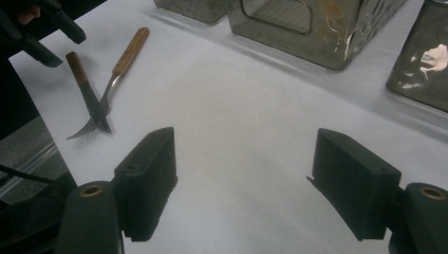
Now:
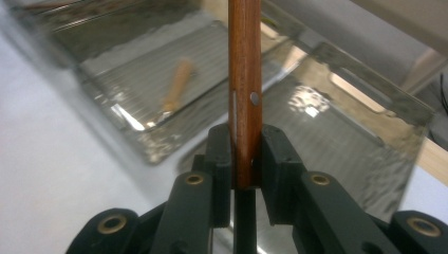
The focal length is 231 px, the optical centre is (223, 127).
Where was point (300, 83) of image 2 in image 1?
out of view
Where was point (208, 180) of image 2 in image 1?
on the gripper
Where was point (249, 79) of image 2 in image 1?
moved
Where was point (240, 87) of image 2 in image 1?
moved
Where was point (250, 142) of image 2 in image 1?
moved
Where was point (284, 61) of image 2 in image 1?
out of view
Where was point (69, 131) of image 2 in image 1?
[239, 65]
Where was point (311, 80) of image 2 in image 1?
out of view
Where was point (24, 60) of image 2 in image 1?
[181, 29]
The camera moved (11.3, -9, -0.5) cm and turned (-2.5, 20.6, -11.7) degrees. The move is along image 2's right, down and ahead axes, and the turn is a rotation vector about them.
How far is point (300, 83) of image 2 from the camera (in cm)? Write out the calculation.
Match in image 1: out of view, so can't triangulate
Estimated depth: about 35.6 cm
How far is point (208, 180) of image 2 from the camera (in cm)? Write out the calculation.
Match in image 1: it moves with the camera, so can't triangulate
Estimated depth: about 6.8 cm
